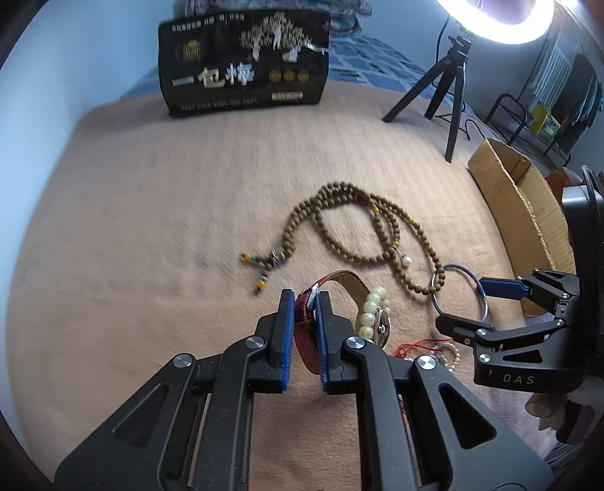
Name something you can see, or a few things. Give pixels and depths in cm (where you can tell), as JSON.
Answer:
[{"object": "pale bead bracelet", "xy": [372, 312]}, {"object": "watch", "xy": [302, 325], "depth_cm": 11.5}, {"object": "tripod", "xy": [457, 94], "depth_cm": 23.9}, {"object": "black snack bag", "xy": [242, 60], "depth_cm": 23.6}]

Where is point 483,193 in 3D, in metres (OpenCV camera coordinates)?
(0.266, -0.067, 0.264)

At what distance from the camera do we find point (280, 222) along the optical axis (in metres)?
0.20

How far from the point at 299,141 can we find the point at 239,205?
0.12 m

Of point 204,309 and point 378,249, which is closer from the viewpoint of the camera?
point 204,309

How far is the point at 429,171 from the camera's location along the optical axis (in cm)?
27.1

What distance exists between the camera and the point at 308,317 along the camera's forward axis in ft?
0.38

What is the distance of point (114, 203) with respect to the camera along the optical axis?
0.19 meters

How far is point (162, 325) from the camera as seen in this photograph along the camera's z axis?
0.14 meters

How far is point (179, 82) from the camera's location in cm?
22.5

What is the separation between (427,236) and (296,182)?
0.473 feet

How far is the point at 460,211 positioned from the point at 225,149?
0.29 meters

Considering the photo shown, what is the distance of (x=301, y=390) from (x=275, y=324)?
0.08 meters

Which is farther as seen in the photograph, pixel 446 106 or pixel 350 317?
pixel 446 106

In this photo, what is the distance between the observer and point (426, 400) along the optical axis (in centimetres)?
4.9

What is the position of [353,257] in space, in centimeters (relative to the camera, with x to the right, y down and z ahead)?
(4.1, 1.5, 18.7)

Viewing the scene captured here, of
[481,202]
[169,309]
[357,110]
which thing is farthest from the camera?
[357,110]

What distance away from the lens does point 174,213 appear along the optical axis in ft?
0.64
